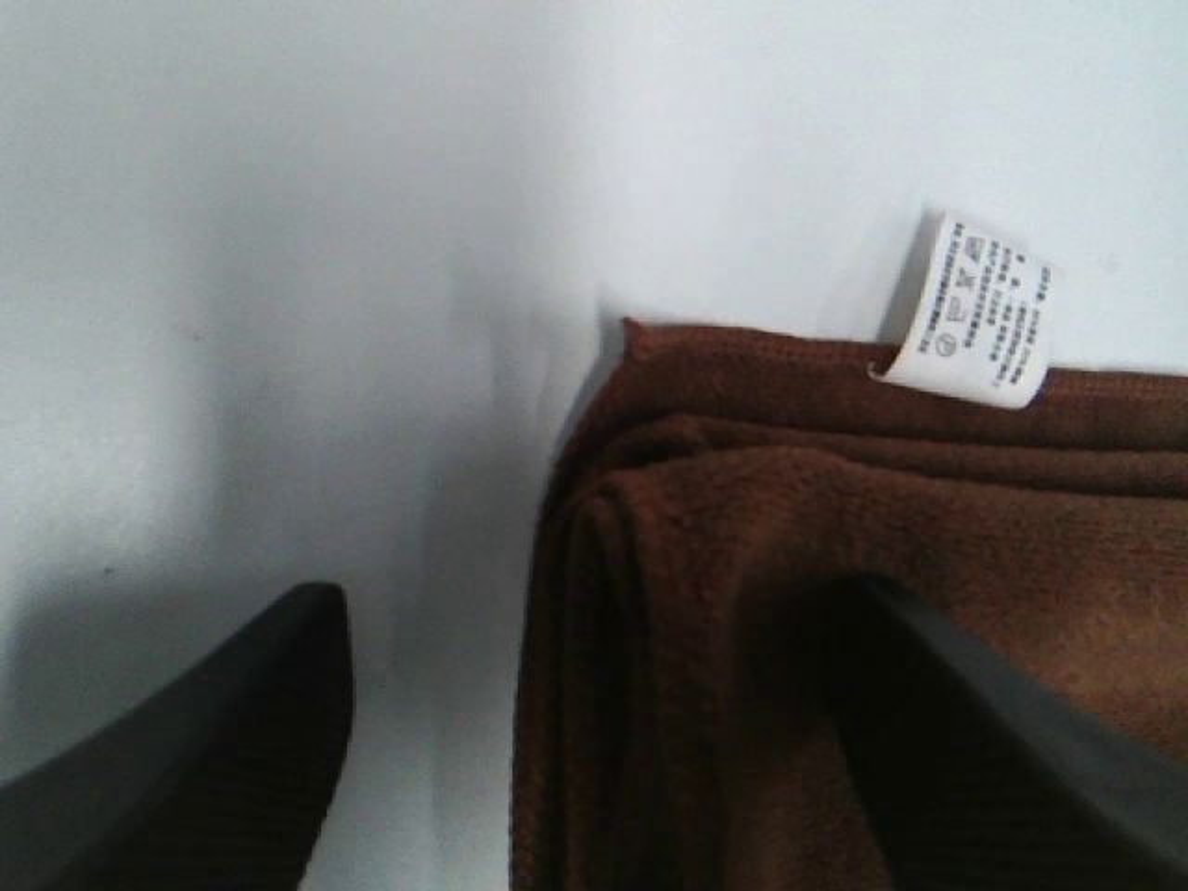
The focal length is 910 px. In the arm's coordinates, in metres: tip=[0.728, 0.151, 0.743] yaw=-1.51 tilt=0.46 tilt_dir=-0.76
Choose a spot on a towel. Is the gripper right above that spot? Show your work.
Towel: at (739, 472)
Going straight down, the gripper lands at: (590, 645)
Gap right in the image ≈ 0.018 m
Gap up in the image ≈ 0.024 m
Image right, in the arm's axes = (cos(yaw), sin(yaw)) = (cos(-1.51), sin(-1.51)) = (0.061, -0.998)
Image up, in the arm's axes = (-sin(yaw), cos(yaw)) = (0.998, 0.061)
Move = gap right * image right + gap up * image up = 0.018 * (0.061, -0.998) + 0.024 * (0.998, 0.061) = (0.025, -0.016) m
Target = tip + move = (0.728, 0.151) + (0.025, -0.016) = (0.753, 0.135) m
Distance to move = sqrt(0.025^2 + (-0.016)^2) = 0.030 m
Lined up (within 0.02 m)? 0.030 >= 0.02, so no
